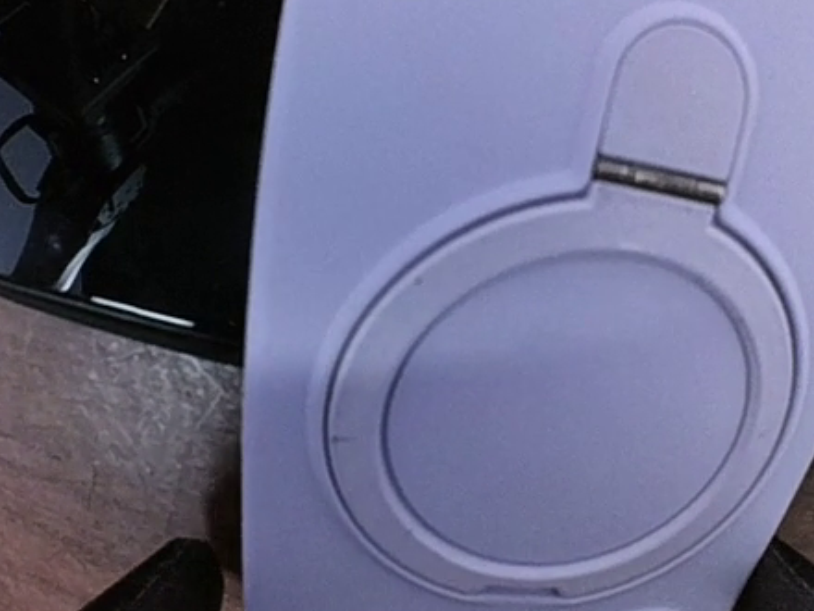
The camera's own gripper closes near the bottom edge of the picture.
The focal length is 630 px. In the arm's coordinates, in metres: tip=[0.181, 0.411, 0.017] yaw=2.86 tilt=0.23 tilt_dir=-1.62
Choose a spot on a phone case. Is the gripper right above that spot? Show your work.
Phone case: pixel (600, 180)
Going straight down, the gripper lands at: (470, 585)
Gap right in the image ~ 0.014 m
Gap up in the image ~ 0.066 m
Image right, in the arm's axes = (cos(yaw), sin(yaw)) = (cos(2.86), sin(2.86)) = (-0.961, 0.278)
Image up, in the arm's axes = (-sin(yaw), cos(yaw)) = (-0.278, -0.961)
Move = gap right * image right + gap up * image up = 0.014 * (-0.961, 0.278) + 0.066 * (-0.278, -0.961) = (-0.032, -0.060) m
Goal = tip + move = (0.181, 0.411) + (-0.032, -0.060) = (0.149, 0.351) m
Length of the move = sqrt((-0.032)**2 + (-0.060)**2) = 0.068 m
Lined up (within 0.02 m)? 0.068 >= 0.02, so no
